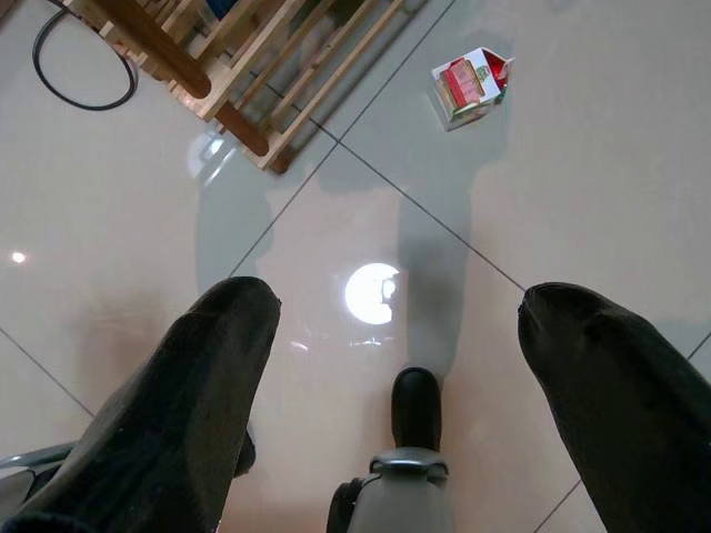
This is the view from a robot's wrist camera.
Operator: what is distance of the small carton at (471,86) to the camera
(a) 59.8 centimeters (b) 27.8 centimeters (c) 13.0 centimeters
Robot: a
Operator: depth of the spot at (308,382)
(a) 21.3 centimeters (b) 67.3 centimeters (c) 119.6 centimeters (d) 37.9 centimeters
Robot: b
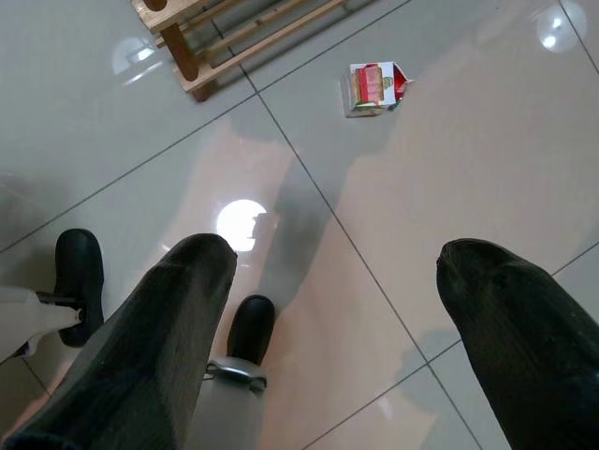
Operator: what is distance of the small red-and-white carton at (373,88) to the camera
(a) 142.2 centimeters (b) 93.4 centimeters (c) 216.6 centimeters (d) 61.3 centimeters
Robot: d
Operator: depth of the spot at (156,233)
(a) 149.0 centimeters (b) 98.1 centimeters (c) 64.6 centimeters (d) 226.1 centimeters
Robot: c
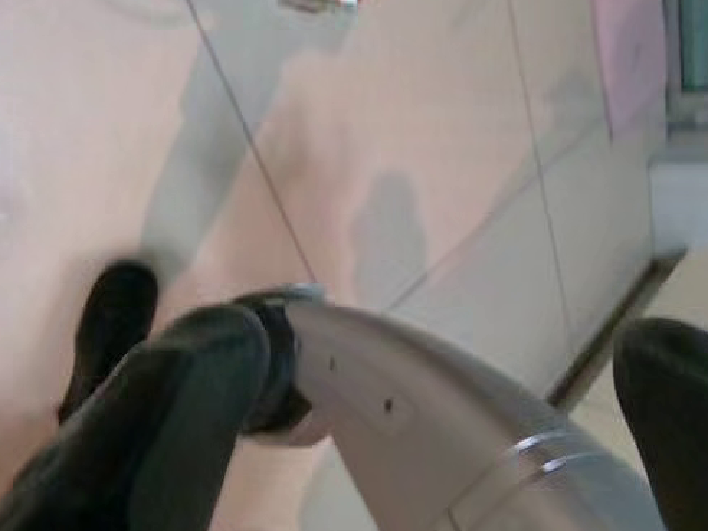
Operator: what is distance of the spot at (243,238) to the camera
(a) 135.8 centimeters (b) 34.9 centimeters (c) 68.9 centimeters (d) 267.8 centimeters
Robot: c
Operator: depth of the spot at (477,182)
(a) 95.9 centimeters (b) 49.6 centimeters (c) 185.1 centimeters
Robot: a
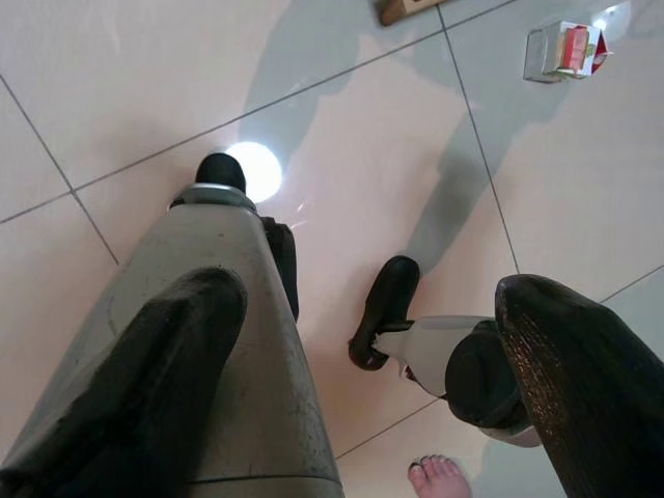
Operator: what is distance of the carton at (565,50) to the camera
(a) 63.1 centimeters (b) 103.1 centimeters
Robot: a
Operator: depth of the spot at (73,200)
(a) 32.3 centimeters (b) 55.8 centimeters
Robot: b
